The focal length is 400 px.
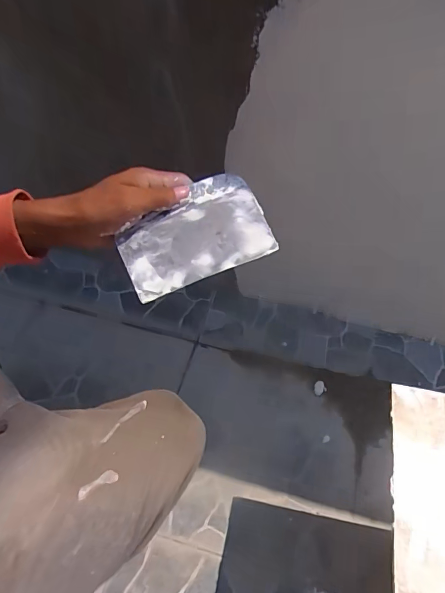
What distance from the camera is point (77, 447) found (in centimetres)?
45.3

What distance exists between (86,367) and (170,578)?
0.452 m

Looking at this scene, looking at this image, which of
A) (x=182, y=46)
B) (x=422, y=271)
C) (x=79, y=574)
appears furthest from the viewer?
(x=422, y=271)

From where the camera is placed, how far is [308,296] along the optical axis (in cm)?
89.7

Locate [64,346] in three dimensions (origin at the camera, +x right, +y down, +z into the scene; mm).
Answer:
(-353, 113, 899)

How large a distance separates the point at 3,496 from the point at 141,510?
147 millimetres

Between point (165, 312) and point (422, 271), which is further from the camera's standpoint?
point (165, 312)

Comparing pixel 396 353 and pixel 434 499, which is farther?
pixel 396 353

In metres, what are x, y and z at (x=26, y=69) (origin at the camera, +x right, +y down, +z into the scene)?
(-0.304, -0.352, 0.649)

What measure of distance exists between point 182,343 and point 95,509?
0.492 metres

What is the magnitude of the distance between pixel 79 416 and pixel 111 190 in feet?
0.927

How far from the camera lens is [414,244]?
0.765m

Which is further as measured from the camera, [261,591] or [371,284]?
[371,284]

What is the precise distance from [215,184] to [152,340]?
566 mm

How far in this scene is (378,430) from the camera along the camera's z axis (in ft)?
2.582

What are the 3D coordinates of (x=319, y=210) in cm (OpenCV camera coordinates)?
(17.9, -15.6, 72.9)

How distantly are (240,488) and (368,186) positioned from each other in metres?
0.595

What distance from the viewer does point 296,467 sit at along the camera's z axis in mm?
748

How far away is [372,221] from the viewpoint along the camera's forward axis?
742mm

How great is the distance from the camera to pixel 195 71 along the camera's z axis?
57.3 centimetres

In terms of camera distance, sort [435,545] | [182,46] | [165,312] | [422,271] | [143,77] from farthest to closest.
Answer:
[165,312] → [422,271] → [143,77] → [182,46] → [435,545]

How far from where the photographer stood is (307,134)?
1.991 ft

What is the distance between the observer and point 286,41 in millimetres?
487
